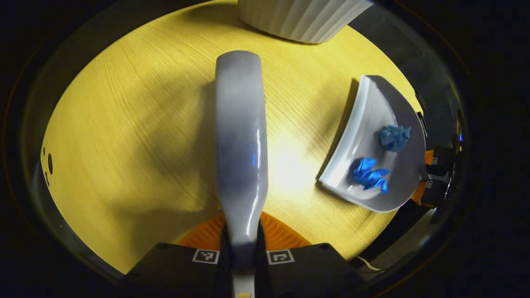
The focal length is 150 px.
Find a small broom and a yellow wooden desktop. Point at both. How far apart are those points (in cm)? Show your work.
Small broom: pixel (241, 139), depth ≈ 9.0 cm
Yellow wooden desktop: pixel (134, 130), depth ≈ 14.8 cm
Gap in the image plane ≈ 13.8 cm
Depth gap = 14.8 - 9.0 = 5.8 cm
Straight-line distance = √(gap in the image plane² + depth gap²) = √(13.8² + 5.8²) = 15.0 cm
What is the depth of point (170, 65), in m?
0.150
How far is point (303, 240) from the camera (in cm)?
7.9
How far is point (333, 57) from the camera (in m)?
0.177
